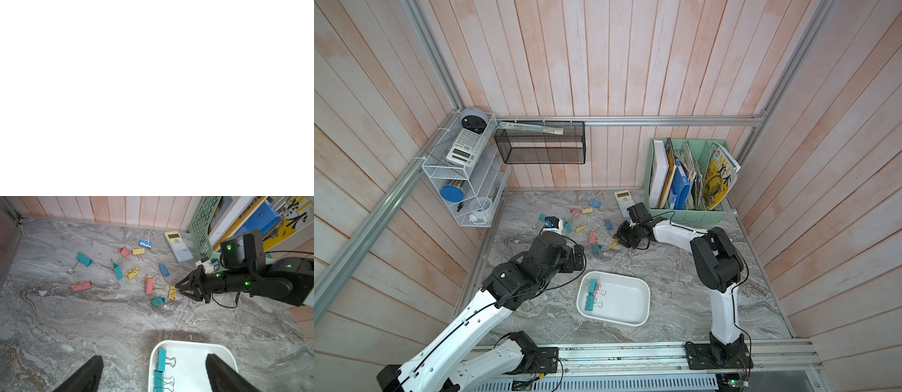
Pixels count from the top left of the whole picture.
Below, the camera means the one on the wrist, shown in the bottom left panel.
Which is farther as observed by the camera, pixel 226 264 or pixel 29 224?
pixel 29 224

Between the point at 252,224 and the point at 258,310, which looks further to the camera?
the point at 258,310

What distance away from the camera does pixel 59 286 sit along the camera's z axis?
34.9 cm

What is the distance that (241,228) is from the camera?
0.40 metres

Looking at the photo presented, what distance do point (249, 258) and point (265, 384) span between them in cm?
41.3

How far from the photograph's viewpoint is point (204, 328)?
0.39m

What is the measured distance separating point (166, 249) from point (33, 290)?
1.597 feet

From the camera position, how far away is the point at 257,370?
1.227 feet

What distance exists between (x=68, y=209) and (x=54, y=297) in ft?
1.17

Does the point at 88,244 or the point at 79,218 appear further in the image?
the point at 79,218

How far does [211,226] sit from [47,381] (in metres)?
0.69

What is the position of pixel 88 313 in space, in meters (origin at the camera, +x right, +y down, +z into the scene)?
(-0.201, 0.049, 0.336)

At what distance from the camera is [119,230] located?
486mm

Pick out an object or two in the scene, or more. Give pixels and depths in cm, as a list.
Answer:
- yellow-blue calculator (178,247): 49.6 cm

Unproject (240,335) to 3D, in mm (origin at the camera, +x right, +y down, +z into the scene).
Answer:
(322, 137, 411)

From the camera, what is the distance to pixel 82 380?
0.230 feet

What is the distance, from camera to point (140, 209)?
490 millimetres

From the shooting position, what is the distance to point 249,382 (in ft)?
1.16
